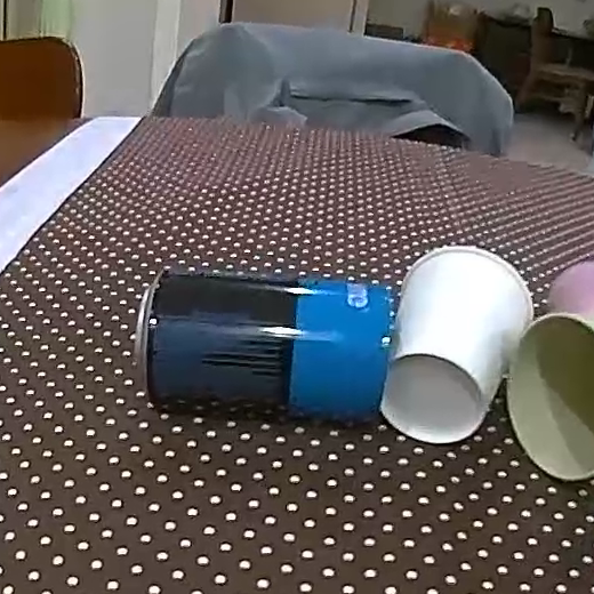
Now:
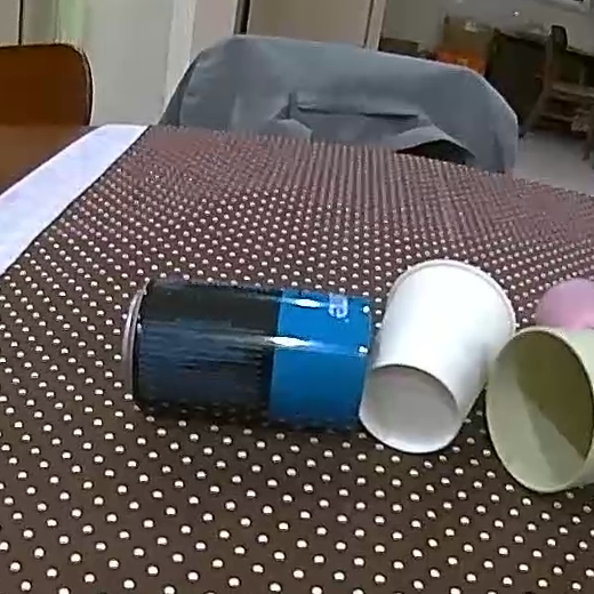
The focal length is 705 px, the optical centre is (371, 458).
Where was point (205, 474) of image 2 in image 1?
[224, 472]
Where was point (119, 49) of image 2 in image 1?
[105, 41]
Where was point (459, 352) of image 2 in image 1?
[481, 340]
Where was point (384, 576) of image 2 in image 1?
[413, 570]
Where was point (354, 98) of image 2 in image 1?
[347, 84]
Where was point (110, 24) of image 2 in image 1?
[95, 16]
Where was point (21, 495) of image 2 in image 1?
[34, 500]
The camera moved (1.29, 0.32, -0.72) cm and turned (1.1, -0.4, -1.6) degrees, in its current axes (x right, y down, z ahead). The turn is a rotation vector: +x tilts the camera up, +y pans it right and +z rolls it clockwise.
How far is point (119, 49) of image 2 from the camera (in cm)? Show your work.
Same point in image 1: (105, 41)
Lens distortion: too large to triangulate
Estimated depth ≈ 196.2 cm
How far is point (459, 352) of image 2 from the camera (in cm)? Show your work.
Same point in image 1: (481, 340)
Lens distortion: small
Corrected for the turn = (481, 340) rotated by (-1.1, 0.4, 1.6) degrees = (489, 357)
Shift in x = 489 - 459 = 30 px
Pixels from centre = 489 - 371 = 118 px
Depth = (focal length · move right - pixels from centre · move ahead) / shift = (705 · 1.29 - 118 · (-0.72)) / 30 = (909.45 - (-84.96)) / 30 = 994.41 / 30 = 33.1 cm
